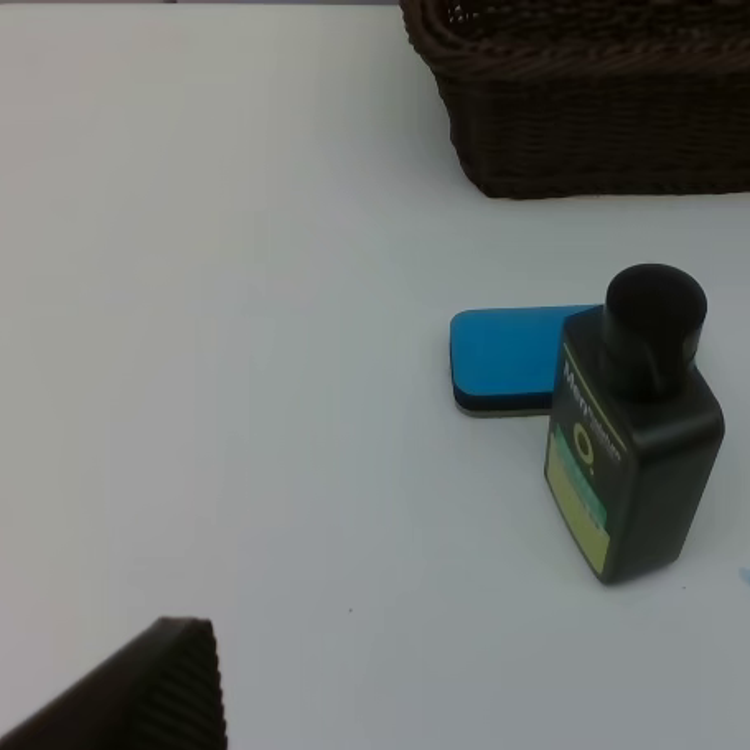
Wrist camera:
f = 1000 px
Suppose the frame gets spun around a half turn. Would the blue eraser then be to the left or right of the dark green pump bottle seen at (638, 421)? right
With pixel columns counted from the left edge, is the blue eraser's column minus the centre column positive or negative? positive
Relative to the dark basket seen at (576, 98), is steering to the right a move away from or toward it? toward
